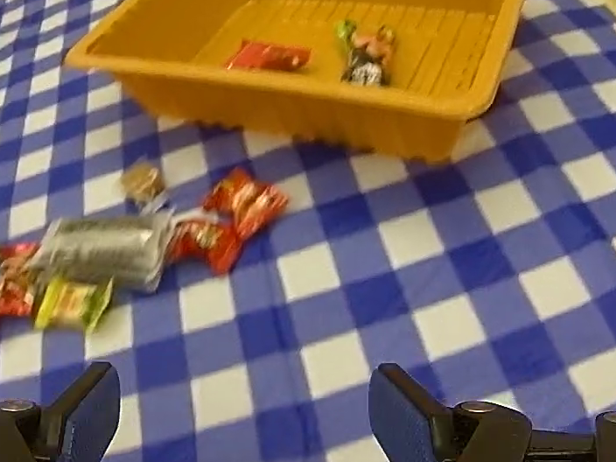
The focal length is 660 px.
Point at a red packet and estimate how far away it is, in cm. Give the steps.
Pixel: (253, 204)
Edge pixels: (220, 180), (269, 222)
Size in the image = sqrt((269 - 220)^2 + (222 - 180)^2) = 65 px
Actual size ≈ 3.7 cm
Depth = focal length * actual size / size in the image = 660 * 3.7 / 65 = 37.6 cm
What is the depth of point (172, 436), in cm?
28.9
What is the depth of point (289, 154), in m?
0.394
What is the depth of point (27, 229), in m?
0.413
